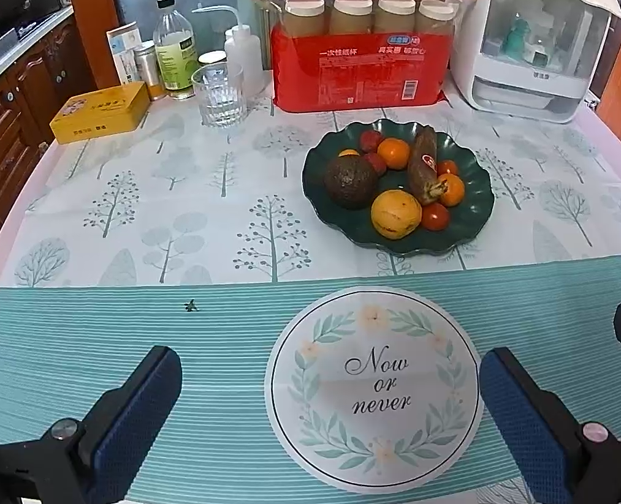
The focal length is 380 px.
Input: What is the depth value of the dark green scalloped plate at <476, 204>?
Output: About 42.9 cm.
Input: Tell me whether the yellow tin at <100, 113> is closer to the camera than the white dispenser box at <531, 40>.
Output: No
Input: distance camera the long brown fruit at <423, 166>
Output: The depth is 42.3 cm.
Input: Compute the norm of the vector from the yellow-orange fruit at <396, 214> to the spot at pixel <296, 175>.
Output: approx 16.6 cm
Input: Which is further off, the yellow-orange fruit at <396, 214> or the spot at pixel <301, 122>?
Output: The spot at pixel <301, 122>, I'd say.
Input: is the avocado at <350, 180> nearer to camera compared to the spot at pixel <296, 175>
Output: Yes
